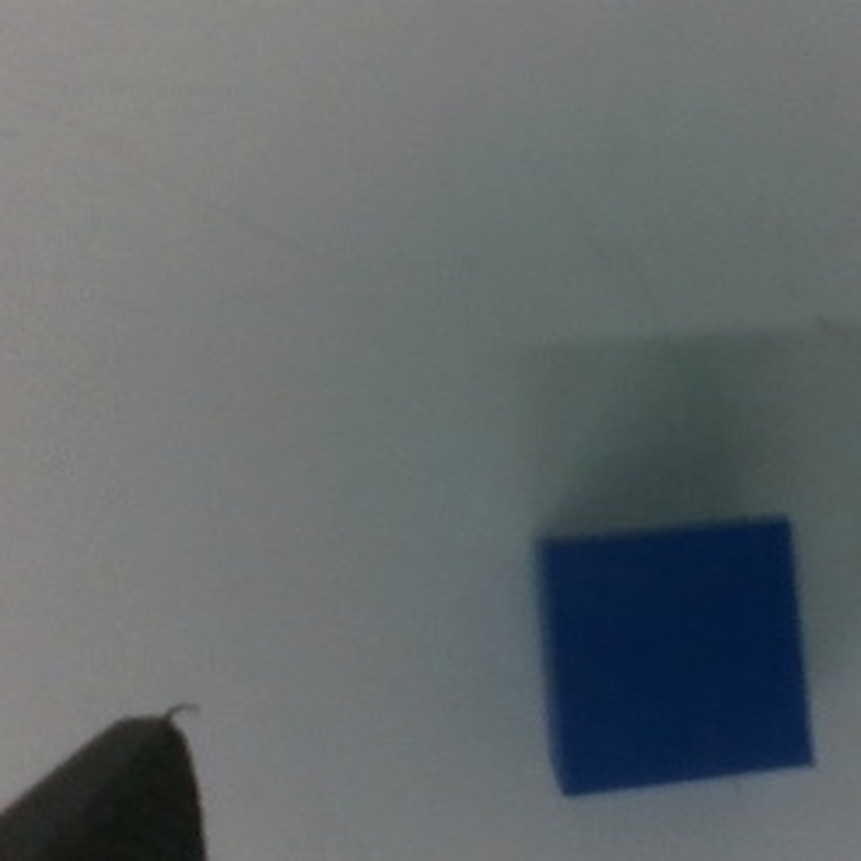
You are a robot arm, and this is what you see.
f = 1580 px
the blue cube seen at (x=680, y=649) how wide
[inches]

1.9 in.

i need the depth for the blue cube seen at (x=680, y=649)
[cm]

30.2 cm.

